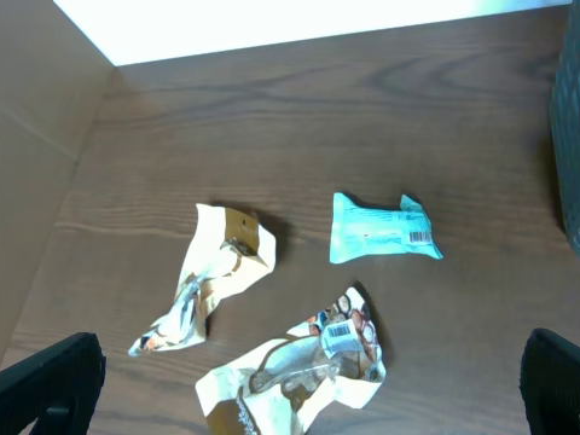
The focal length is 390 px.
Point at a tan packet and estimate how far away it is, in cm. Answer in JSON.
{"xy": [230, 255], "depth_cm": 47.6}
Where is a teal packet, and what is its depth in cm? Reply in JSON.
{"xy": [372, 231], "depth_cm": 44.2}
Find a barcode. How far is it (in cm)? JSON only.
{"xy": [421, 236], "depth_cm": 42.7}
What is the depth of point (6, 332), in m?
0.596
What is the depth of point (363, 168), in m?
0.521
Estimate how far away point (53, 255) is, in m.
0.640
